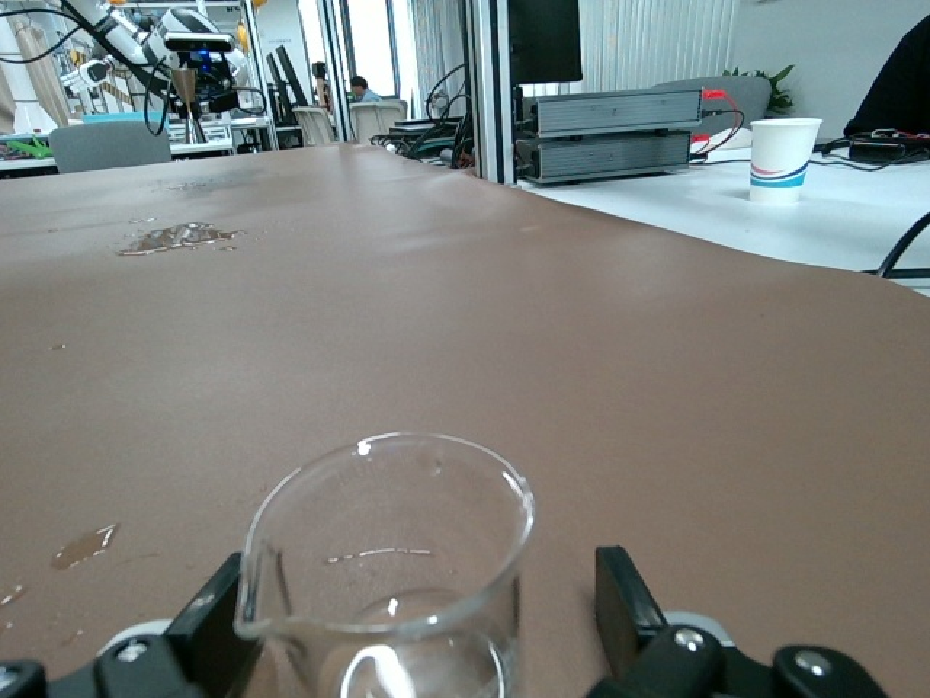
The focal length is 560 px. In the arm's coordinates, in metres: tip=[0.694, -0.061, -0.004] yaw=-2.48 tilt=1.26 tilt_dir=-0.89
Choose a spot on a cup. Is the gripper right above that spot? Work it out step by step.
Cup: at (385, 546)
Spot straight below the gripper: (433, 574)
Error right in the picture ≈ -0.016 m
Error up in the picture ≈ 0.011 m
Picture right, in the arm's axes = (cos(yaw), sin(yaw)) = (cos(-2.48), sin(-2.48)) = (-0.789, -0.614)
Picture up, in the arm's axes = (-sin(yaw), cos(yaw)) = (0.614, -0.789)
Move = error right * picture right + error up * picture up = -0.016 * (-0.789, -0.614) + 0.011 * (0.614, -0.789) = (0.019, 0.001) m
New position = tip + move = (0.694, -0.061) + (0.019, 0.001) = (0.713, -0.060) m
Length of the move = sqrt(0.019^2 + 0.001^2) = 0.019 m
Lined up (within 0.02 m)? 0.019 < 0.02, so yes
